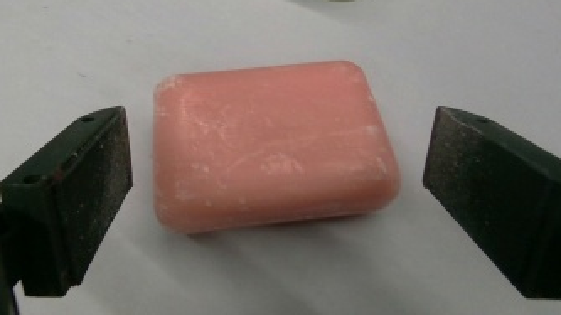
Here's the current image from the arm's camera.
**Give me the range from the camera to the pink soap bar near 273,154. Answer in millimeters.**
112 mm

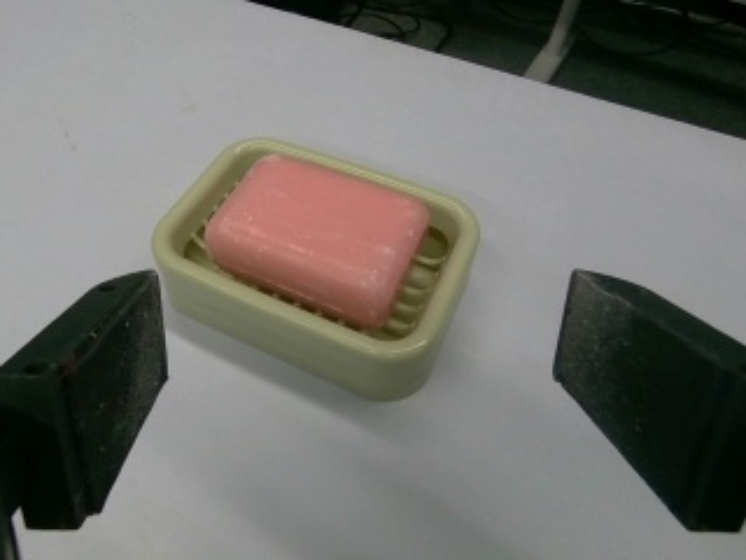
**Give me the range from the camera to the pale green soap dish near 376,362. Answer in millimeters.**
176 mm

